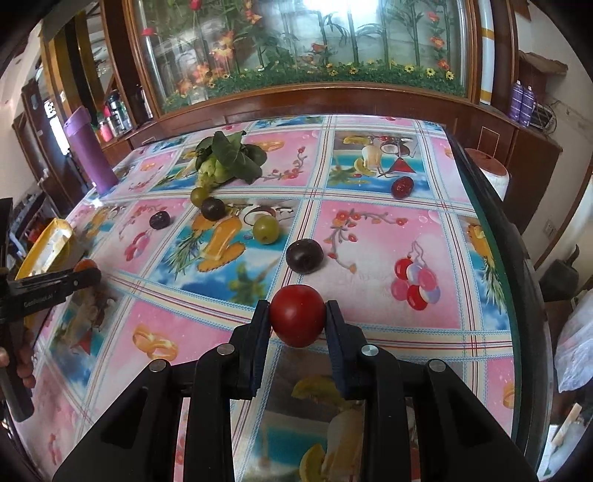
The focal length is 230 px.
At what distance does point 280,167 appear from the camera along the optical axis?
0.940 ft

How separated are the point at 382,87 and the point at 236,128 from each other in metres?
0.805

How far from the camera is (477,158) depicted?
2.336 ft

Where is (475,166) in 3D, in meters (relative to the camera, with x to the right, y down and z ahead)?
(0.260, -0.117, 0.235)

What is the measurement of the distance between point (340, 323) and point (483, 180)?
0.282 m

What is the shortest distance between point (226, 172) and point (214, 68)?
1.091 meters

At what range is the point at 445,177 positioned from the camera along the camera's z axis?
228mm

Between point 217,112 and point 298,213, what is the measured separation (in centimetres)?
115.7

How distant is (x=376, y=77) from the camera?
2.565 feet

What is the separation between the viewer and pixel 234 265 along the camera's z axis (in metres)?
0.187

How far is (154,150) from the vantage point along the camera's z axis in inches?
16.93

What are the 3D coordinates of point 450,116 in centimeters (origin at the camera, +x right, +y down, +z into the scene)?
(73.8, -61.9, 75.8)

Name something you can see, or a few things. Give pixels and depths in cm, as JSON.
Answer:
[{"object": "red round fruit", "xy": [297, 315], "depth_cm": 10.4}]

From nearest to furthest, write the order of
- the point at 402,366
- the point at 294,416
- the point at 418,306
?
the point at 402,366 < the point at 294,416 < the point at 418,306

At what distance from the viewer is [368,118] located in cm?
30.5

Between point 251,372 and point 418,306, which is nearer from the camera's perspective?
point 251,372

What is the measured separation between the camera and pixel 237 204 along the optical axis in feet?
0.802

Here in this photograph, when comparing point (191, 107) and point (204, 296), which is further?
point (191, 107)
